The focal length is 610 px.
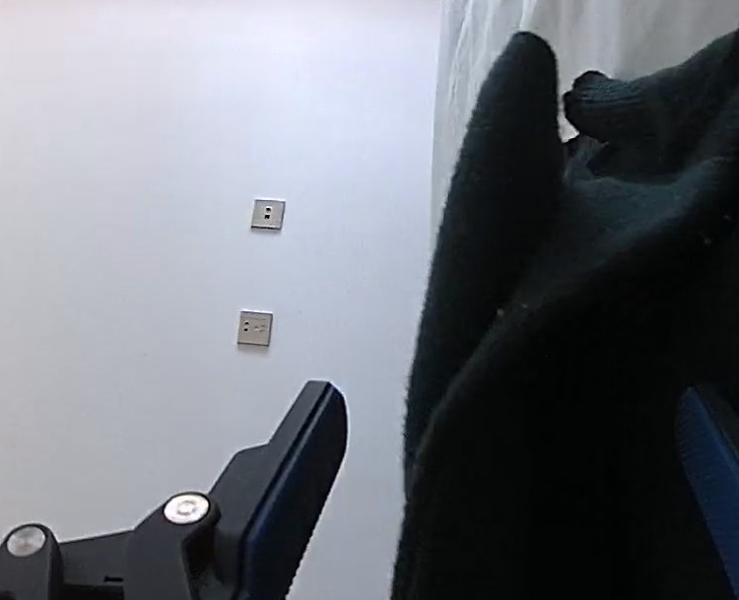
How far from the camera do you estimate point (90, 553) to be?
8.0 cm

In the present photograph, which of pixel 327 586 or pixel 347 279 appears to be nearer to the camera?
pixel 327 586

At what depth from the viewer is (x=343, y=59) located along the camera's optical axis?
1.95m

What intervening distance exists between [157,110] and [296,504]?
1.99 m

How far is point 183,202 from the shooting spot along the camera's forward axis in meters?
1.73

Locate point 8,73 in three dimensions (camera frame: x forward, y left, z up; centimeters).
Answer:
(191.6, 144.6, 78.6)

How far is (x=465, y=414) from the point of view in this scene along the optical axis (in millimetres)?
113

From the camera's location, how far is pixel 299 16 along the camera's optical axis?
2022 millimetres

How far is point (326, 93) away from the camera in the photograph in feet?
6.19

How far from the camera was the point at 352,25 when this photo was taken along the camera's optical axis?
2017mm

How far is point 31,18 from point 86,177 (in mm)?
948

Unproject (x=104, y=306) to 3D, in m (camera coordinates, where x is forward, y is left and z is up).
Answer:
(1.606, 0.757, -0.037)

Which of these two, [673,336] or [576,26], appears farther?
[576,26]

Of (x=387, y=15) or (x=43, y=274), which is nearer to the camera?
(x=43, y=274)

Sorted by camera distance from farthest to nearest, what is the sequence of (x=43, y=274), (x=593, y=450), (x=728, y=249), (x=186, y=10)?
(x=186, y=10) → (x=43, y=274) → (x=593, y=450) → (x=728, y=249)

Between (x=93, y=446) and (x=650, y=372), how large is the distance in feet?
5.31

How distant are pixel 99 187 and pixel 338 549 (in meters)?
1.24

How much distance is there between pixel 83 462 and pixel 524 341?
163.3 cm

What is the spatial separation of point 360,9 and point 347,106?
47.8 cm

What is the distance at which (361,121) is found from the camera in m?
1.85

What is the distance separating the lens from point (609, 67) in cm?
23.6

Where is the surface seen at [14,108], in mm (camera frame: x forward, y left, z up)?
(1853, 1334, 622)

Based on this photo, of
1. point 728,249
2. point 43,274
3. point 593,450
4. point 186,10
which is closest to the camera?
point 728,249
